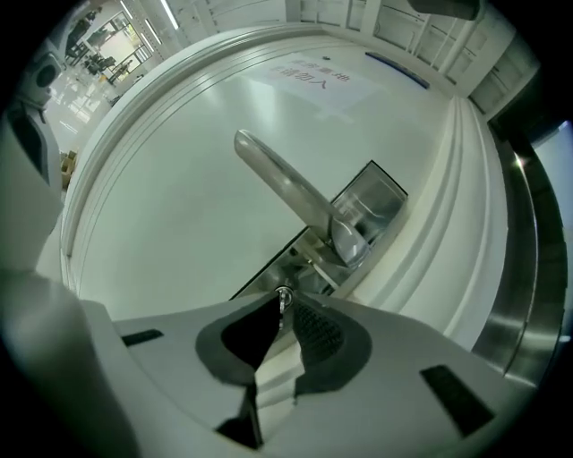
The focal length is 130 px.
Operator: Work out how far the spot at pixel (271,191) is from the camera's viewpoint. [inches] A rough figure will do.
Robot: 6
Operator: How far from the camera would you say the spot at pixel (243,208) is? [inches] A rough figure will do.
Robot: 6
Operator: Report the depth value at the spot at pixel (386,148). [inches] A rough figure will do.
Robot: 6
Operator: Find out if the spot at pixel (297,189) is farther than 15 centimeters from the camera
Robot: no
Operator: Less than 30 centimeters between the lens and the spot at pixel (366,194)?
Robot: yes
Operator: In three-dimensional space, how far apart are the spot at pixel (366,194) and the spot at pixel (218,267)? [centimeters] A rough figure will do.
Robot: 19
